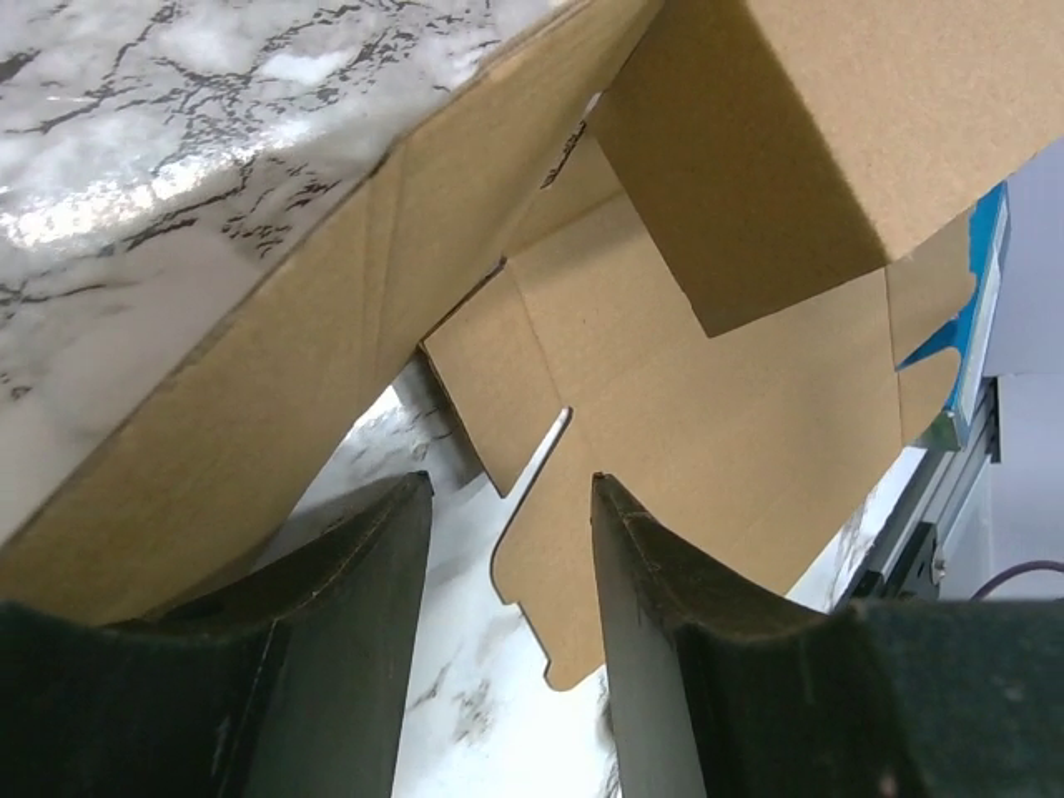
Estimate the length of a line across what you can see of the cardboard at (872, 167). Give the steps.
Actual span ≈ 6.3 cm
Opposite edges: (614, 167), (1018, 167)
Span in pixels = 1018 − 614 = 404 px
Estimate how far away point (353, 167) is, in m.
0.136
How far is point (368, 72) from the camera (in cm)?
13.8
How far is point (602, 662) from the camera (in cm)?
21.0
